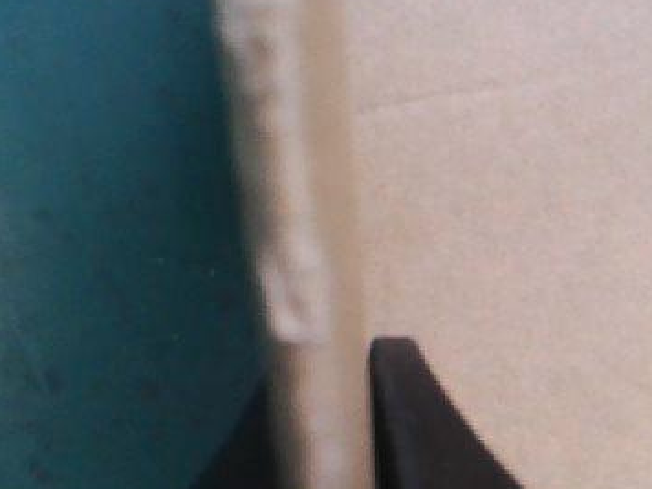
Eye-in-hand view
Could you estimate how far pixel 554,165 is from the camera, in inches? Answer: 6.4 inches
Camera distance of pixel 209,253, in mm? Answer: 166 millimeters
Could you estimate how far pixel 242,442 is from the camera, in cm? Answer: 9.2 centimeters
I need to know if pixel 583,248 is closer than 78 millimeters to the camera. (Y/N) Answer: N
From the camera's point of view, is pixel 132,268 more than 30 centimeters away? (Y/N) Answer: N
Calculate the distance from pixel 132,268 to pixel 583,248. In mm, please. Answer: 83 millimeters
